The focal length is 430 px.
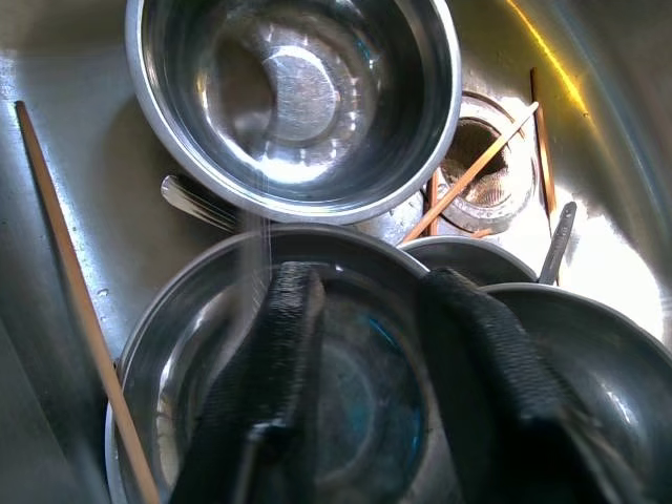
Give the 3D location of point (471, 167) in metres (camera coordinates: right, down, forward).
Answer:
(0.101, -0.060, 0.313)

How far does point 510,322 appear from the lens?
0.233ft

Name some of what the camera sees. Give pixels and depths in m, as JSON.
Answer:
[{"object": "steel bowl", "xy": [187, 376], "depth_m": 0.193}]

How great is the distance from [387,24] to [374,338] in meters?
0.174

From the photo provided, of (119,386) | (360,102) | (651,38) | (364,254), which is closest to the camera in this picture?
(119,386)

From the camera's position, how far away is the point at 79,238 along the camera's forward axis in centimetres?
22.8

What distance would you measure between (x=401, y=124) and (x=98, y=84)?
7.00 inches

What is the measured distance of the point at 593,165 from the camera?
0.333m

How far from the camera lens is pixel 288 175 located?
9.11 inches

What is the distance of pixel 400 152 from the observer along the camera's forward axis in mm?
235

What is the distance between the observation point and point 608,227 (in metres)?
0.323

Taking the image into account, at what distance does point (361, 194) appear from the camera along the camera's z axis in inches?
8.63

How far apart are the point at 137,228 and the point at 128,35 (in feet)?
0.329

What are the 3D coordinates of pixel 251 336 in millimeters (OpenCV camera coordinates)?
(-14, 14, 69)

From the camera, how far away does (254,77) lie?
0.238m

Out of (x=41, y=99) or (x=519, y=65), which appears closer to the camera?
(x=41, y=99)

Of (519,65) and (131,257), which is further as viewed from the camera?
(519,65)

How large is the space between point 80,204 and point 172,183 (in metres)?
0.053
